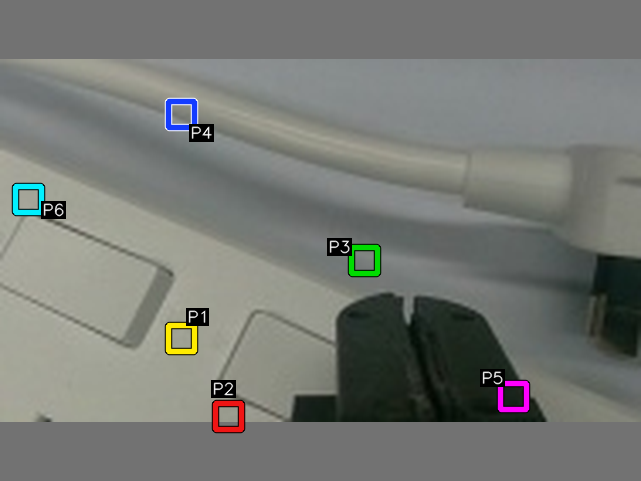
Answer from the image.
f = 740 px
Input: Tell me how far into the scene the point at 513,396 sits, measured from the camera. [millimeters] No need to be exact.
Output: 75 mm.
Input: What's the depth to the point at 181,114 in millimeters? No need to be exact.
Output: 139 mm.
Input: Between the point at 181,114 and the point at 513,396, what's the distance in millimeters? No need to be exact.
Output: 87 mm.
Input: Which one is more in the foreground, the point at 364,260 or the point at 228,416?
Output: The point at 228,416.
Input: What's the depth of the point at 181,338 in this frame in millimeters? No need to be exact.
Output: 117 mm.
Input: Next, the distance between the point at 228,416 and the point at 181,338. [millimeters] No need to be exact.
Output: 15 mm.
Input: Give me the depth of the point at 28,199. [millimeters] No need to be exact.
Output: 129 mm.
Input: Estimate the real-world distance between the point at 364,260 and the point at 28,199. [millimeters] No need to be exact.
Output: 62 mm.
